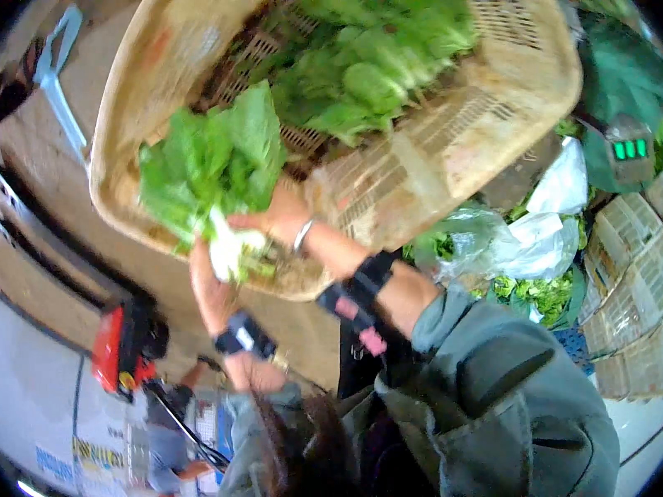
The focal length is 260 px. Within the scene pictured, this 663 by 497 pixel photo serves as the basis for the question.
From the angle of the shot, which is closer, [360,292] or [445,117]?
[360,292]

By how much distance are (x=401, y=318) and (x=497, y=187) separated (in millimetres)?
651

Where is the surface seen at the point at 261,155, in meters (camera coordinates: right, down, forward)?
(-0.088, -0.117, 0.294)

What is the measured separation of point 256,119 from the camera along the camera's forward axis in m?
0.283

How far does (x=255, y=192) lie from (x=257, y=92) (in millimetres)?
143

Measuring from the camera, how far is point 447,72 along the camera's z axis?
383 millimetres

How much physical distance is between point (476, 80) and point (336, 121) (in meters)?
0.299

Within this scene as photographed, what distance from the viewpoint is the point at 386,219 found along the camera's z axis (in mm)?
424

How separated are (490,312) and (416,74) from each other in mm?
436

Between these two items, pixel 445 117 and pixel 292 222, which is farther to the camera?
pixel 445 117

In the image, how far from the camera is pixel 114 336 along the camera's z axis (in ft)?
2.736

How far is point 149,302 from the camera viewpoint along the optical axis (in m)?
1.021

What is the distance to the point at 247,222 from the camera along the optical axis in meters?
0.278

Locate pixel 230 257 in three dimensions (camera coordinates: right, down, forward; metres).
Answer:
(-0.118, 0.011, 0.283)

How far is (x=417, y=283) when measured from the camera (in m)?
0.271

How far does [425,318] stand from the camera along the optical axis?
25.6 centimetres

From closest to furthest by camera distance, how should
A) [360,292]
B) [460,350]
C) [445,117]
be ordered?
[460,350] < [360,292] < [445,117]

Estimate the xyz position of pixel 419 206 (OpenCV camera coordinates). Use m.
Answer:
(0.140, -0.067, 0.385)

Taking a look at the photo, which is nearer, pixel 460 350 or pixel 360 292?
pixel 460 350

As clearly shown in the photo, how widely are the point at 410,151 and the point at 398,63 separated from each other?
179 mm

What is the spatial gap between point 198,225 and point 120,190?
0.209 metres

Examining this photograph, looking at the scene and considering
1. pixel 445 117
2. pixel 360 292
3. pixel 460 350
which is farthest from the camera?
pixel 445 117

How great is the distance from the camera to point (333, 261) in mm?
285
